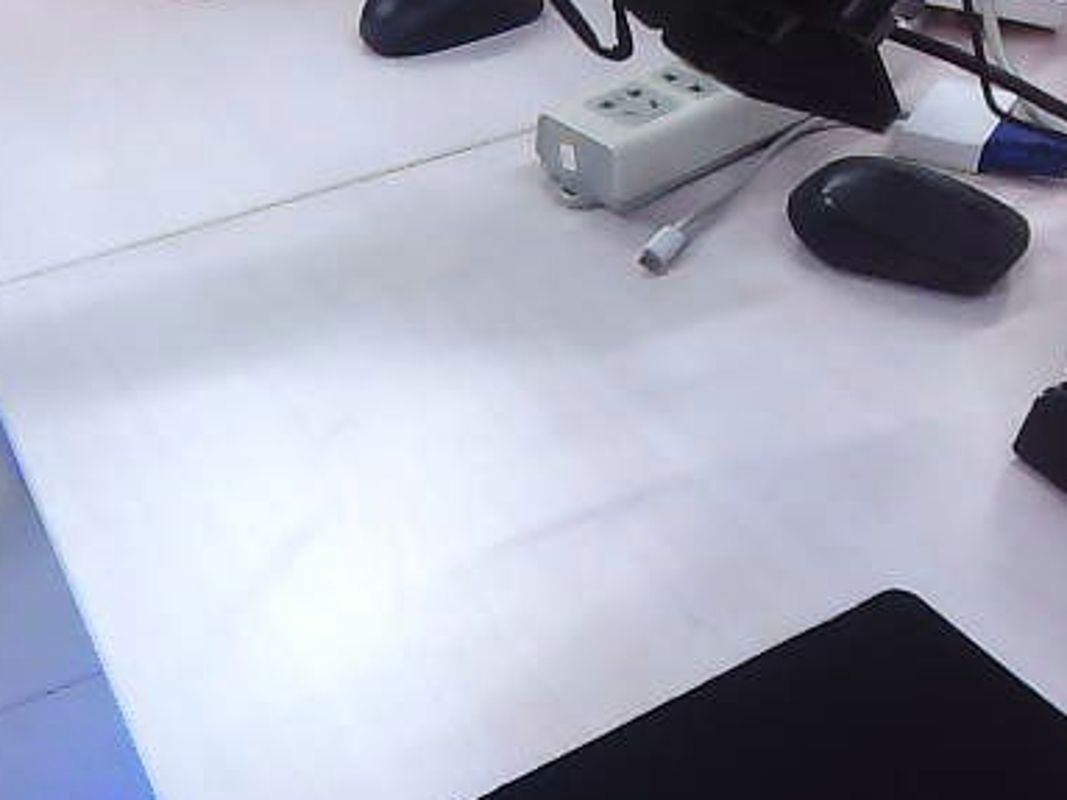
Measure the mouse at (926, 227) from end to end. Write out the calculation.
True size ≈ 9.6 cm
Edge pixels: (790, 200), (1027, 248)
Apparent size = √((1027 − 790)² + (248 − 200)²) = 242 px
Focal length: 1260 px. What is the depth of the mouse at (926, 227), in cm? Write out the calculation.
Depth = focal length × true size / apparent size = 1260 × 9.6 / 242 = 50.0 cm
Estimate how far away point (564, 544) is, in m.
0.442
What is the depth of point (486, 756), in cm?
38.0
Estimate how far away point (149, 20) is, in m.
0.784
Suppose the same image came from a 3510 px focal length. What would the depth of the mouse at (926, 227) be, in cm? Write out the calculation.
Depth = focal length × true size / apparent size = 3510 × 9.6 / 242 = 139.2 cm
